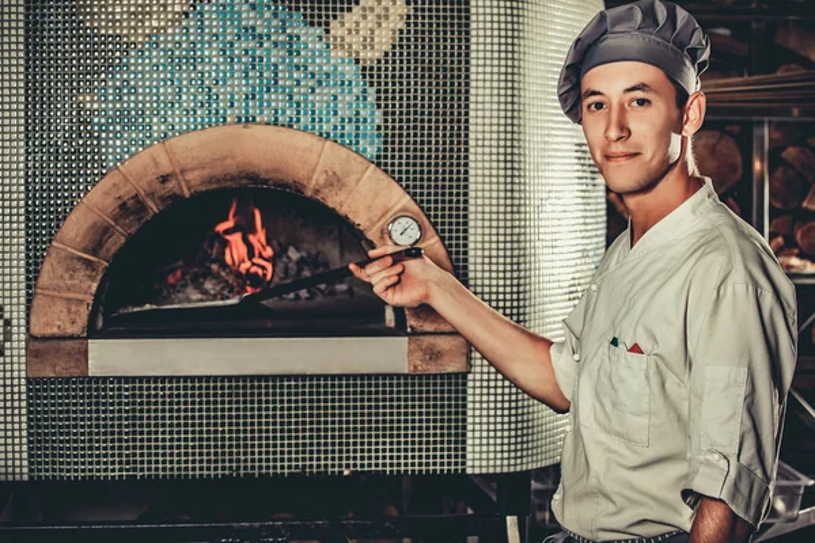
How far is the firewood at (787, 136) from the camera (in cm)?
649.6
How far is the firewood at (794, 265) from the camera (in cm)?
644.1
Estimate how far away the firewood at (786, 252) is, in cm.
647.7
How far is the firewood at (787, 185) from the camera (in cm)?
645.3
